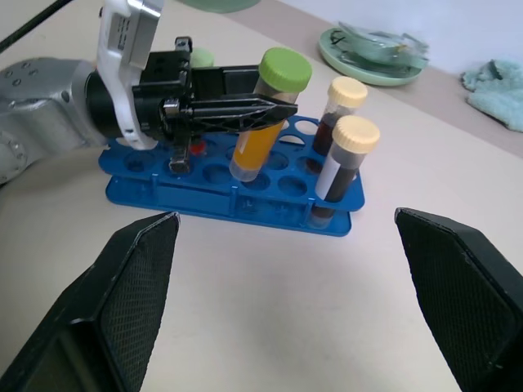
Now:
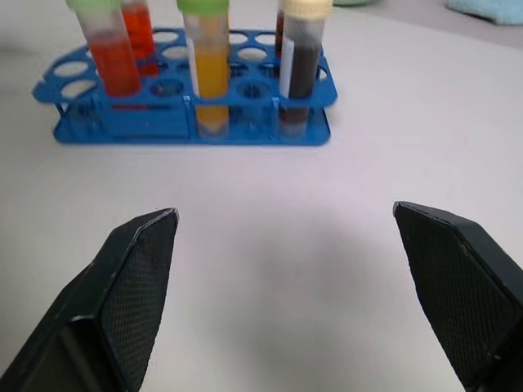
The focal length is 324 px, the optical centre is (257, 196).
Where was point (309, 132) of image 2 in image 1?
[333, 225]
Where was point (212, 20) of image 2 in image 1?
[273, 138]
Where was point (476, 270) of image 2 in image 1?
on the gripper
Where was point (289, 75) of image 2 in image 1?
[328, 184]
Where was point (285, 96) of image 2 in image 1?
[321, 199]
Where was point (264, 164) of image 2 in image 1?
[291, 251]
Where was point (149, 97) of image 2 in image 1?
[201, 181]
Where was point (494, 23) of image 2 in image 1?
[507, 127]
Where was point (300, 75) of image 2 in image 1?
[337, 187]
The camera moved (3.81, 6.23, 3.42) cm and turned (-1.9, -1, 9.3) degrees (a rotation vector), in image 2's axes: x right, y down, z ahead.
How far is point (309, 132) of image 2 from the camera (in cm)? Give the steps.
In image 1: (333, 225)
Lens distortion: small
Corrected for the turn = (333, 225) rotated by (1.9, 1, -9.3) degrees = (342, 201)
Shift in y = 201 - 132 = 69 px
Pixels from centre = 201 - 196 = 5 px
Depth = (focal length × move down - pixels from centre × move ahead) / shift = (324 × 6.23 - 5 × 3.42) / 69 = (2018.52 - 17.1) / 69 = 2001.42 / 69 = 29.0 cm
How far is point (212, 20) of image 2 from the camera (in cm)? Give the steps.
In image 1: (273, 138)
Lens distortion: small
Corrected for the turn = (273, 138) rotated by (1.9, 1, -9.3) degrees = (268, 125)
Shift in y = 125 - 20 = 105 px
Pixels from centre = 125 - 196 = -71 px
Depth = (focal length × move down - pixels from centre × move ahead) / shift = (324 × 6.23 - (-71) × 3.42) / 105 = (2018.52 - (-242.82)) / 105 = 2261.34 / 105 = 21.5 cm
